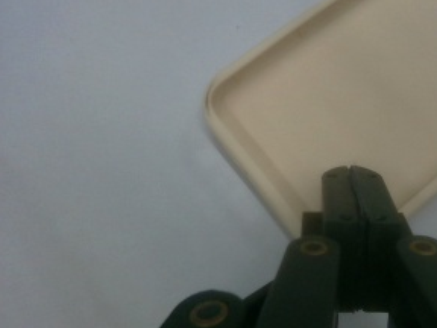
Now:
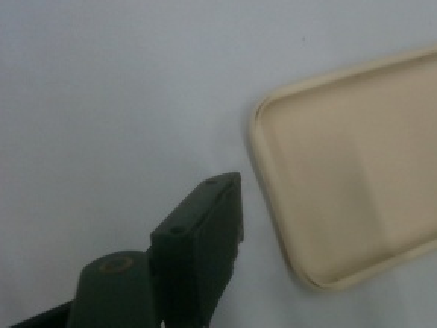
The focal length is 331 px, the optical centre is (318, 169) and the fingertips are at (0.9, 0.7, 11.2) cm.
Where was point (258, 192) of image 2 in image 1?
[241, 183]
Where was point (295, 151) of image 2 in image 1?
[264, 129]
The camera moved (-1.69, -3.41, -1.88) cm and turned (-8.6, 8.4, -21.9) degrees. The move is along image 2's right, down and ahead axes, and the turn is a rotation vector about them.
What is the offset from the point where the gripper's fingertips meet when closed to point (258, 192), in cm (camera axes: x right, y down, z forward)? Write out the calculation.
Same point in image 1: (241, 183)
Lens distortion: small
Without the rotation = (241, 183) rotated by (8.6, -8.4, 21.9) degrees = (198, 93)
Parallax in y = 93 - 192 = -99 px
Pixels from centre = 93 - 169 = -76 px
Depth = (focal length * move down - pixels from centre * move ahead) / parallax = (331 * (-3.41) - (-76) * (-1.88)) / (-99) = (-1128.71 - 142.88) / (-99) = -1271.59 / (-99) = 12.8 cm
Right of the camera = (x - centre x) * depth / focal length = (258 - 318) * 12.8 / 331 = -2.3 cm
Down from the camera = (y - centre y) * depth / focal length = (192 - 169) * 12.8 / 331 = 0.9 cm
From the fingertips = (right, down, depth) - fingertips = (-2.3, 0.9, 12.8) - (0.9, 0.7, 11.2) = (-3.2, 0.2, 1.6) cm
Between the fingers? maybe
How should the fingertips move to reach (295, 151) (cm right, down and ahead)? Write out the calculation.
Same point in image 1: (264, 129)
Lens distortion: small
Without the rotation = (264, 129) rotated by (8.6, -8.4, 21.9) degrees = (241, 48)
Parallax in y = 48 - 151 = -103 px
Pixels from centre = 48 - 169 = -121 px
Depth = (focal length * move down - pixels from centre * move ahead) / parallax = (331 * (-3.41) - (-121) * (-1.88)) / (-103) = (-1128.71 - 227.48) / (-103) = -1356.19 / (-103) = 13.2 cm
Right of the camera = (x - centre x) * depth / focal length = (295 - 318) * 13.2 / 331 = -0.9 cm
Down from the camera = (y - centre y) * depth / focal length = (151 - 169) * 13.2 / 331 = -0.7 cm
From the fingertips = (right, down, depth) - fingertips = (-0.9, -0.7, 13.2) - (0.9, 0.7, 11.2) = (-1.8, -1.4, 2.0) cm
Between the fingers? no
